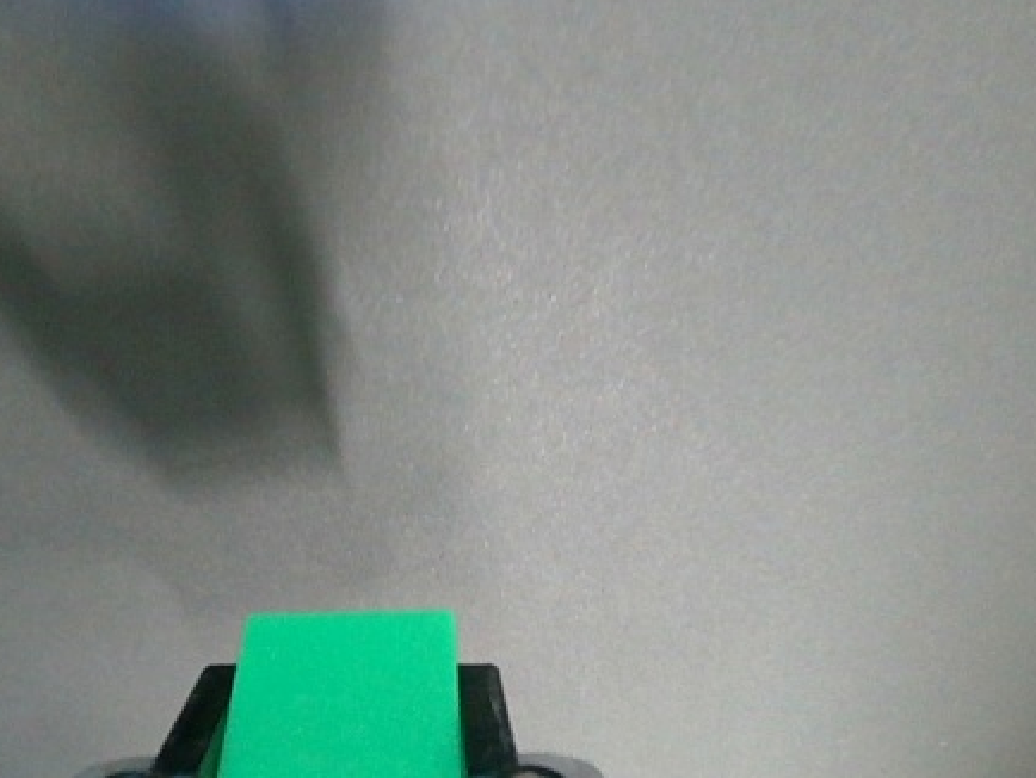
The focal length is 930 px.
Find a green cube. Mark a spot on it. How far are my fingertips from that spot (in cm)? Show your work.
Where the fingertips would meet: at (352, 758), depth ≈ 16.4 cm
Green cube: at (344, 757), depth ≈ 13.0 cm
Forward = object depth - fingertip depth = 13.0 - 16.4 = -3.4 cm
Right of the fingertips ≈ 0.1 cm
Down from the fingertips ≈ -1.3 cm
Total distance = sqrt(forward^2 + right^2 + down^2) = sqrt((-3.4)^2 + 0.1^2 + (-1.3)^2) = 3.6 cm
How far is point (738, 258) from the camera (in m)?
0.169
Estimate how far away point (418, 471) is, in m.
0.191
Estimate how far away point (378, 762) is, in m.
0.129
